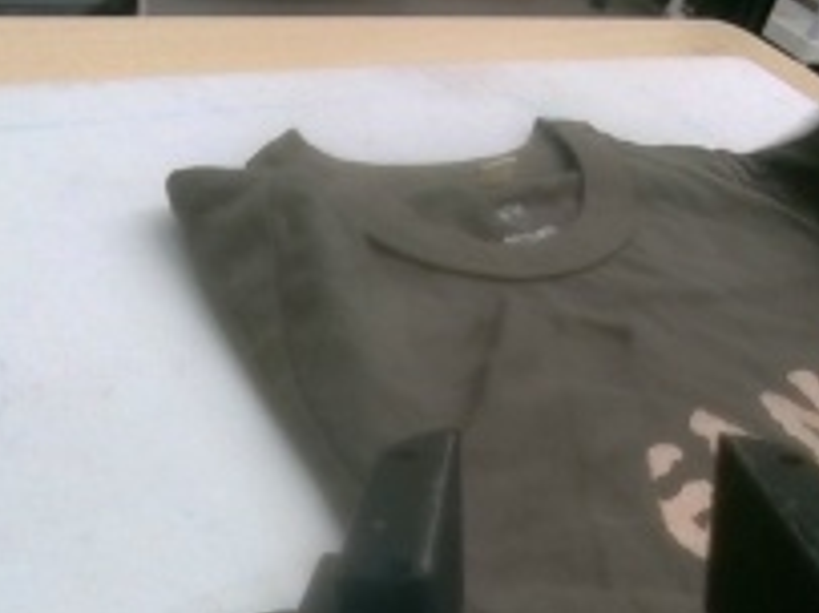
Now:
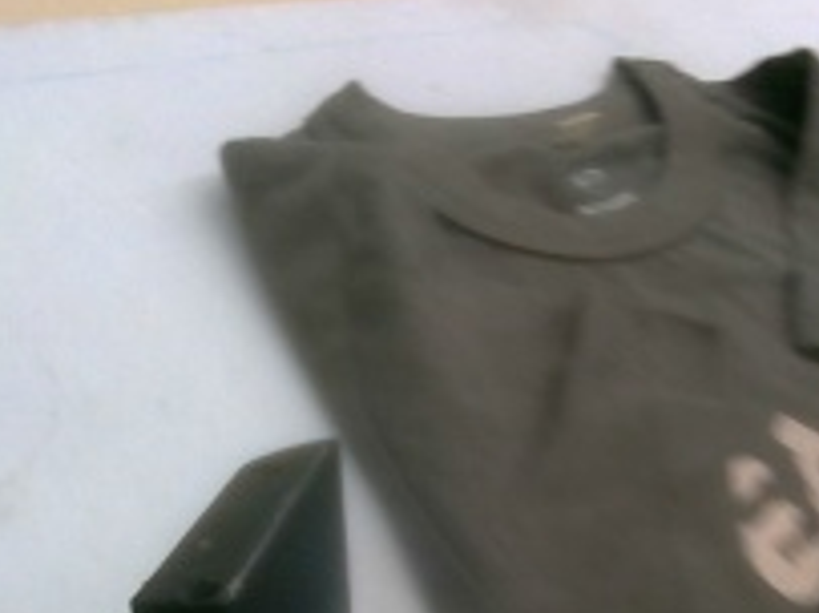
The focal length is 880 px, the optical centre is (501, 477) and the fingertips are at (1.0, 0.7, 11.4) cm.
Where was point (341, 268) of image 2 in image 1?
[275, 271]
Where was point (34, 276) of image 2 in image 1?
out of view
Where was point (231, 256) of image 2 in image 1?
[176, 271]
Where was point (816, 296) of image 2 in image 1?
[725, 310]
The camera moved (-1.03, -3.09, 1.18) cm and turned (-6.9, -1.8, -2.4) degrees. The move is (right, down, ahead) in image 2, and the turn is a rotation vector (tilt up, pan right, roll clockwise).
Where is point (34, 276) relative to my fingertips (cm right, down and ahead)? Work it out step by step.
Same point in image 1: out of view, so can't triangulate
Depth ~ 19.0 cm
Right of the camera = (x - centre x) * depth / focal length = (34 - 501) * 19.0 / 880 = -10.1 cm
Down from the camera = (y - centre y) * depth / focal length = (276 - 477) * 19.0 / 880 = -4.3 cm
Offset = (right, down, depth) - fingertips = (-10.1, -4.3, 19.0) - (1.0, 0.7, 11.4) = (-11.1, -5.0, 7.6) cm
Between the fingers? no
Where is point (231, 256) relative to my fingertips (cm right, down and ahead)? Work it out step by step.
Same point in image 1: (176, 271)
Lens distortion: small
With the camera's turn undone = (176, 271) rotated by (6.9, 1.8, 2.4) degrees = (207, 145)
Disparity in y = 145 - 256 = -111 px
Pixels from centre = 145 - 477 = -332 px
Depth = (focal length * move down - pixels from centre * move ahead) / disparity = (880 * (-3.09) - (-332) * 1.18) / (-111) = (-2719.2 - (-391.76)) / (-111) = -2327.44 / (-111) = 21.0 cm
Right of the camera = (x - centre x) * depth / focal length = (231 - 501) * 21.0 / 880 = -6.4 cm
Down from the camera = (y - centre y) * depth / focal length = (256 - 477) * 21.0 / 880 = -5.3 cm
Offset = (right, down, depth) - fingertips = (-6.4, -5.3, 21.0) - (1.0, 0.7, 11.4) = (-7.4, -6.0, 9.6) cm
Between the fingers? no
